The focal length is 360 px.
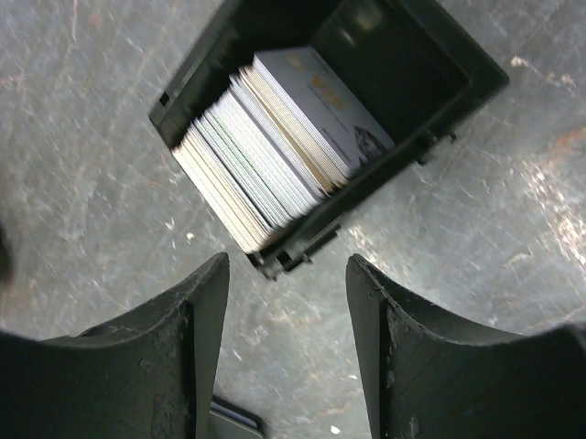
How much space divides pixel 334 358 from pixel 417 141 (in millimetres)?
193

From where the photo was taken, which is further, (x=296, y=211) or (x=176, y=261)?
(x=176, y=261)

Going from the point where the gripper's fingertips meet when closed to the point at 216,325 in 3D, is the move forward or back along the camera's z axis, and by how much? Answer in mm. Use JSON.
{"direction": "back", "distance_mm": 24}

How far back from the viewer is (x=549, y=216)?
19.6 cm

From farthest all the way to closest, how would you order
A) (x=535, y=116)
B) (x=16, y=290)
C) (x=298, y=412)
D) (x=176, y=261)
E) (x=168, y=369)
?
(x=16, y=290), (x=176, y=261), (x=298, y=412), (x=535, y=116), (x=168, y=369)

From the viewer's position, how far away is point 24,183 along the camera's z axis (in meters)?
0.427

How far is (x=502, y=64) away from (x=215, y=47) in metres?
0.155

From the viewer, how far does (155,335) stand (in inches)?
2.86

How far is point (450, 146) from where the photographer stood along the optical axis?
212 millimetres

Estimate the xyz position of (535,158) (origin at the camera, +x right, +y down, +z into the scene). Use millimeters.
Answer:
(133, -34, 194)

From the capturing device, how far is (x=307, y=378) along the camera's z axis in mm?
293

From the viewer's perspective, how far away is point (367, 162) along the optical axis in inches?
7.84

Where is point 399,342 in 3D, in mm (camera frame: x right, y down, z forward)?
(24, 27, 80)

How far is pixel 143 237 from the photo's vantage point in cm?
35.0

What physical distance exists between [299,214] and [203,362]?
4.44 inches

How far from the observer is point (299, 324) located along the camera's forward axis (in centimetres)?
28.6

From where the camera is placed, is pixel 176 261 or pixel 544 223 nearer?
pixel 544 223

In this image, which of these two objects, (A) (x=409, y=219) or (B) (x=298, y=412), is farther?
(B) (x=298, y=412)

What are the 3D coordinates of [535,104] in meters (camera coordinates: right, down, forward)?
(0.130, -0.062, 0.190)

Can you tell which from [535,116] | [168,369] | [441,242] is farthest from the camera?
[441,242]

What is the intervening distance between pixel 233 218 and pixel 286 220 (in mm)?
37

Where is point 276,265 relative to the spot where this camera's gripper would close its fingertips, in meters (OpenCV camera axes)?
(-0.006, 0.006, 0.041)

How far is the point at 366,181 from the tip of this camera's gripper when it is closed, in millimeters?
50

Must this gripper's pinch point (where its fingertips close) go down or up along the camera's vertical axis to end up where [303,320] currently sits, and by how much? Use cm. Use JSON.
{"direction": "down", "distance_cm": 6.1}

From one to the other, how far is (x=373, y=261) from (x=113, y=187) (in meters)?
0.263

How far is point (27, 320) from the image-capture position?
1.613ft

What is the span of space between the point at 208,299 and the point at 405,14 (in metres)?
0.133
